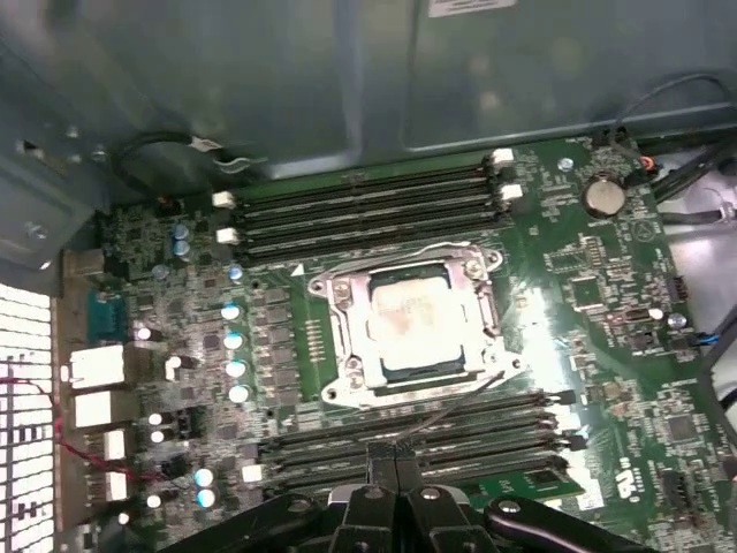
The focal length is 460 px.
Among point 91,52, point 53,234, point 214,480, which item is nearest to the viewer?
point 91,52

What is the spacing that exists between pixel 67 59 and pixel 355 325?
15.7cm

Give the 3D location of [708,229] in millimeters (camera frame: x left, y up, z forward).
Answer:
(-197, 30, 260)

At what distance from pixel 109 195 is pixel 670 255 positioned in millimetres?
299

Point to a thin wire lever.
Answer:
(455,403)

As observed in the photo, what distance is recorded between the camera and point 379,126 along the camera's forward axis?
0.221 meters

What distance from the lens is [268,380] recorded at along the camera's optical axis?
22.9 centimetres

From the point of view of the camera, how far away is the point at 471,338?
0.747 ft

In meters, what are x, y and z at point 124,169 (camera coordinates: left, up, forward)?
(0.111, 0.051, 0.209)

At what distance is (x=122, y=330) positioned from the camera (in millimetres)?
234

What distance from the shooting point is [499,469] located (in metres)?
0.215

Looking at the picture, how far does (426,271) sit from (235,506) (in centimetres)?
14.8

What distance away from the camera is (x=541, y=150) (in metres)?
0.256

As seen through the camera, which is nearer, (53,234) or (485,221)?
(53,234)

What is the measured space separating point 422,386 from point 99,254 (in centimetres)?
17.0

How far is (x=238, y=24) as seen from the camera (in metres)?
0.150

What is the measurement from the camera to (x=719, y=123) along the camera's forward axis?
269 millimetres

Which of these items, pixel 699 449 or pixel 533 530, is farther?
pixel 699 449
